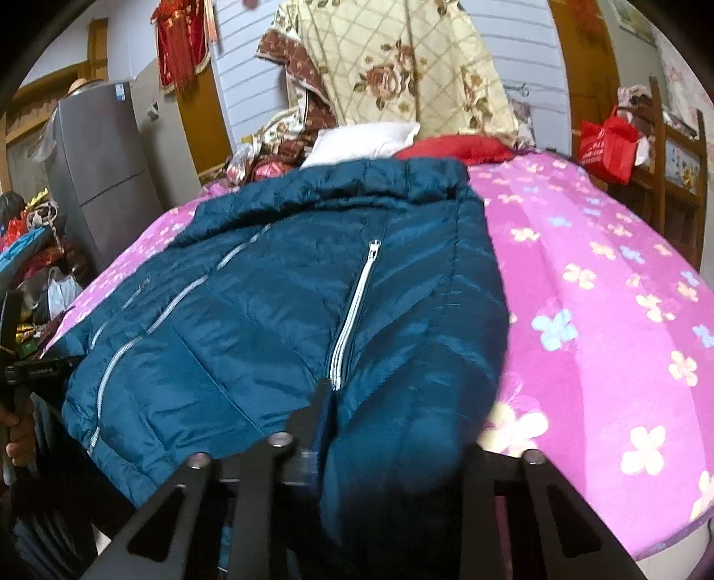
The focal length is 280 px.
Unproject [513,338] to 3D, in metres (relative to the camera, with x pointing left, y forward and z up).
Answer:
(-0.101, 0.160, -0.015)

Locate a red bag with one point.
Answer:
[607,143]

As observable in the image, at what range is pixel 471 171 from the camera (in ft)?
1.86

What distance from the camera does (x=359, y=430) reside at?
94mm

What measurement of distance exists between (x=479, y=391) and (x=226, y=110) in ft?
5.71

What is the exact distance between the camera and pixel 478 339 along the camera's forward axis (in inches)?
4.99

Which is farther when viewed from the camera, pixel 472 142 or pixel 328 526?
pixel 472 142

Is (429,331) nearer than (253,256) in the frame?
Yes

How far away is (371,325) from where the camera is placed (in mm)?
159

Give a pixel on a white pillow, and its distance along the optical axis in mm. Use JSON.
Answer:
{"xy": [362, 138], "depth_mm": 806}

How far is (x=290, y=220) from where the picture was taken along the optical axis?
0.35m

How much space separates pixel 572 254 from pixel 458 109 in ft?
3.40

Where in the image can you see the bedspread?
(603, 290)

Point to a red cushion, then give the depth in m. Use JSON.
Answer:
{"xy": [455, 150], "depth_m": 0.647}

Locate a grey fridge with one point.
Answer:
(103, 170)

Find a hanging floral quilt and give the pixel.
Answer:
(402, 67)

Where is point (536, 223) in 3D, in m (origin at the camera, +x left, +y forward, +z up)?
(-0.232, 0.292, 0.121)

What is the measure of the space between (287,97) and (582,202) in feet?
4.48

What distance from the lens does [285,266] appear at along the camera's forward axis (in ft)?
0.78

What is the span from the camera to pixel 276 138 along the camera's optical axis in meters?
0.99

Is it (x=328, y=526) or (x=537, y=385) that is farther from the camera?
(x=537, y=385)

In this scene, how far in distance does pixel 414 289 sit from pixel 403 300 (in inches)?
0.53

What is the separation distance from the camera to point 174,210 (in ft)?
2.71
